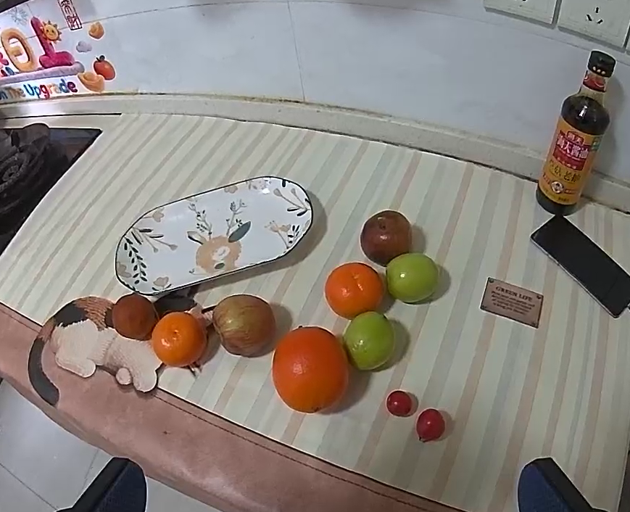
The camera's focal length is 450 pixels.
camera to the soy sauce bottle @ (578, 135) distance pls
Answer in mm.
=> roughly 467mm
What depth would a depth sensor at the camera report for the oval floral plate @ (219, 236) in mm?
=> roughly 604mm
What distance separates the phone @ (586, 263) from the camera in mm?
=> roughly 510mm
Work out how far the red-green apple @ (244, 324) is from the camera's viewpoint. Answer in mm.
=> roughly 458mm
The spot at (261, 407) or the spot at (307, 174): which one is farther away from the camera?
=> the spot at (307, 174)
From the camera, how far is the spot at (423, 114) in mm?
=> roughly 638mm
